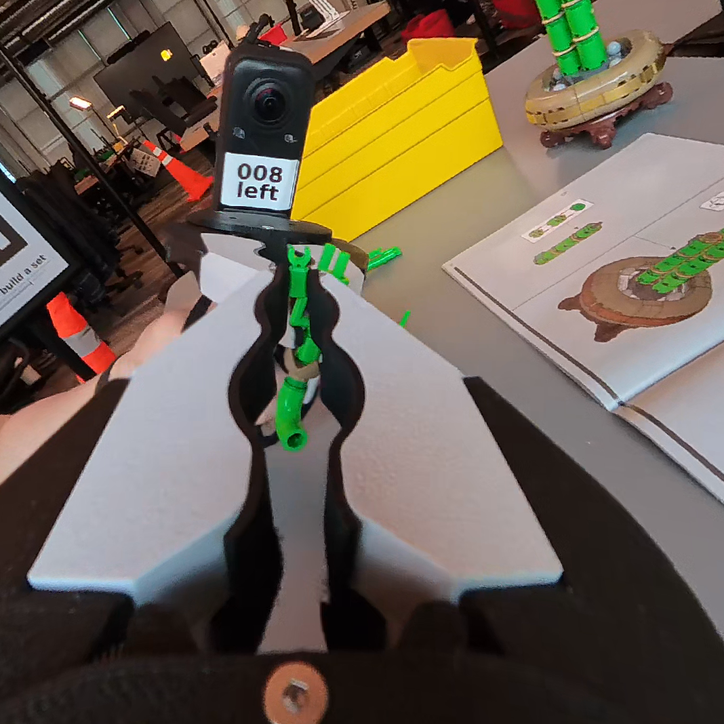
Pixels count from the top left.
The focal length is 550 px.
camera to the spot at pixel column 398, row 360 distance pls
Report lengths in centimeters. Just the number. 10.1
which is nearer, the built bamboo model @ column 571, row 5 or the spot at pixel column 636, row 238 spot at pixel column 636, row 238
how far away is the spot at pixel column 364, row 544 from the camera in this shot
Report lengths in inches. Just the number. 2.9
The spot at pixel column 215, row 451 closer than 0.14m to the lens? yep
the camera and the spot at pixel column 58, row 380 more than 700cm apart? nope
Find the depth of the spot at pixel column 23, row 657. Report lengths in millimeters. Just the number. 56
